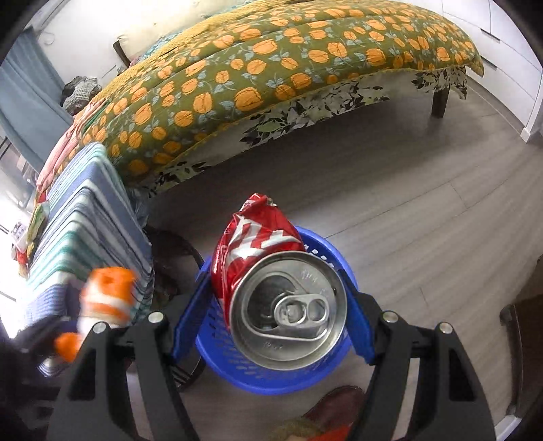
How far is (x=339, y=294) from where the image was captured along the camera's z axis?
0.089m

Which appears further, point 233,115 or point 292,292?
point 233,115

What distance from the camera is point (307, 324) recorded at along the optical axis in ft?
0.266

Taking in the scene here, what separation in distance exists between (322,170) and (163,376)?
68.0 cm

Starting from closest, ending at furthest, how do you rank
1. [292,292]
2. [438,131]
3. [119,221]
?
1. [292,292]
2. [119,221]
3. [438,131]

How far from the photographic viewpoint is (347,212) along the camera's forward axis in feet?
1.853

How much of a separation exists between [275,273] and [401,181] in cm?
64.0

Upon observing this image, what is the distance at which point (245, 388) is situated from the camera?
0.715 feet

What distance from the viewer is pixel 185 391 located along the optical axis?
45.9 cm

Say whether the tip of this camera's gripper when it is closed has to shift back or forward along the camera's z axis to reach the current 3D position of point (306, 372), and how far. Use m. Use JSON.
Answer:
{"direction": "forward", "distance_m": 0.118}

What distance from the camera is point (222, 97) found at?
339 mm

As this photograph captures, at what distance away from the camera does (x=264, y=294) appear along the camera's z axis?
0.277 feet

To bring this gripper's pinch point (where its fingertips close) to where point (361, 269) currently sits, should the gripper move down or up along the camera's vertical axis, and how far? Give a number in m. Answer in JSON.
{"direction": "down", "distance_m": 0.079}

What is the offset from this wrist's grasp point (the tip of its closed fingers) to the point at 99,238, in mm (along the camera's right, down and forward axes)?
(-234, -18, 83)

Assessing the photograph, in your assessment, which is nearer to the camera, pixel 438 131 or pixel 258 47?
pixel 258 47

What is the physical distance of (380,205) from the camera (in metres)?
0.545

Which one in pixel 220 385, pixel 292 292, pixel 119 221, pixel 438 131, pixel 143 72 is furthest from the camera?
pixel 438 131

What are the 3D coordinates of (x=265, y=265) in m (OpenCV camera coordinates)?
(-0.002, 0.017, 0.085)

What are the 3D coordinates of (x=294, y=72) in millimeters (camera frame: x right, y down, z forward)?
(43, -290, 320)

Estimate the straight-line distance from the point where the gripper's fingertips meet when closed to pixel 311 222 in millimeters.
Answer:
472

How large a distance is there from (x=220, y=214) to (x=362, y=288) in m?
0.495

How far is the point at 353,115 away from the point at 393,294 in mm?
691

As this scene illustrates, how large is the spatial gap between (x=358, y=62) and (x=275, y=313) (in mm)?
468

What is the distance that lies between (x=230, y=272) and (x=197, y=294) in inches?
0.93

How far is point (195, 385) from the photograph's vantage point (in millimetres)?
463

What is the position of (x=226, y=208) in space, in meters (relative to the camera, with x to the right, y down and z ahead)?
(-0.151, -0.053, 0.693)

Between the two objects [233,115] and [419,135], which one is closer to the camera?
[233,115]
